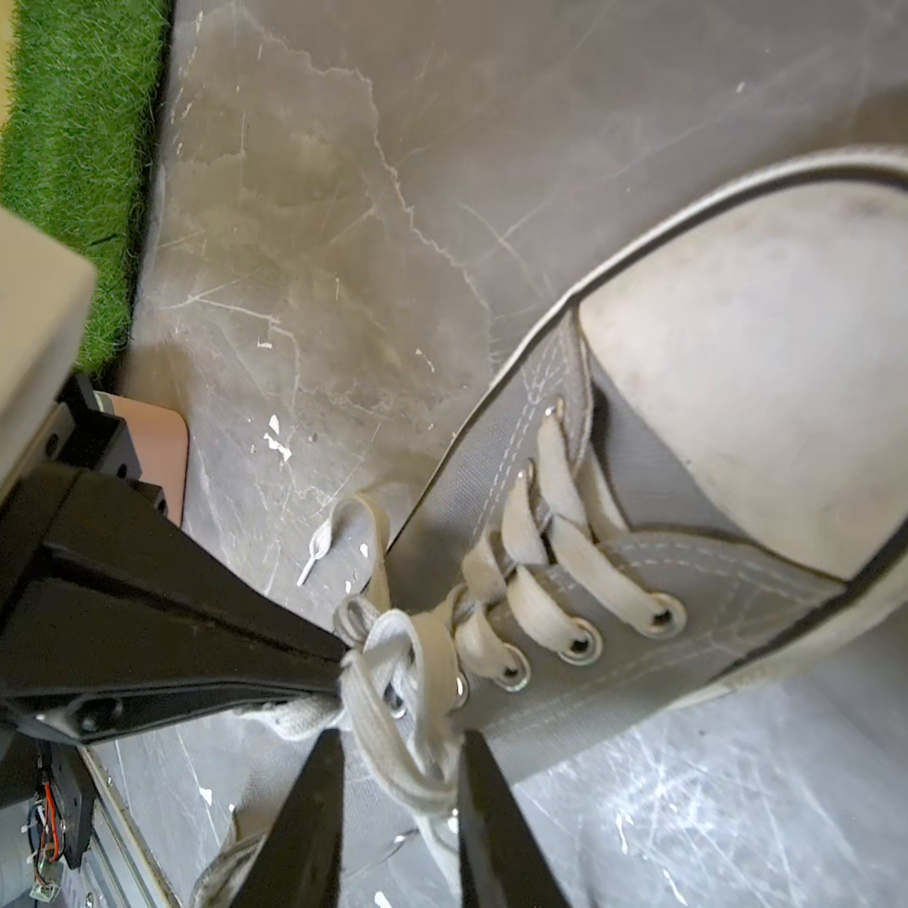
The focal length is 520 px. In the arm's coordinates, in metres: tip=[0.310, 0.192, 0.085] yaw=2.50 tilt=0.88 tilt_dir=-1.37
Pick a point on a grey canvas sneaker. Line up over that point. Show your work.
Grey canvas sneaker: pixel (759, 429)
Spot straight below the gripper: (484, 707)
Error right in the picture ≈ 0.053 m
Error up in the picture ≈ 0.056 m
Picture right, in the arm's axes = (cos(yaw), sin(yaw)) = (cos(2.50), sin(2.50)) = (-0.801, 0.598)
Picture up, in the arm's axes = (-sin(yaw), cos(yaw)) = (-0.598, -0.801)
Move = error right × picture right + error up × picture up = 0.053 × (-0.801, 0.598) + 0.056 × (-0.598, -0.801) = (-0.076, -0.013) m
Goal = tip + move = (0.310, 0.192) + (-0.076, -0.013) = (0.234, 0.179) m
Distance to move = √((-0.076)² + (-0.013)²) = 0.077 m
Lined up before moving (within 0.02 m)? 0.077 ≥ 0.02, so no
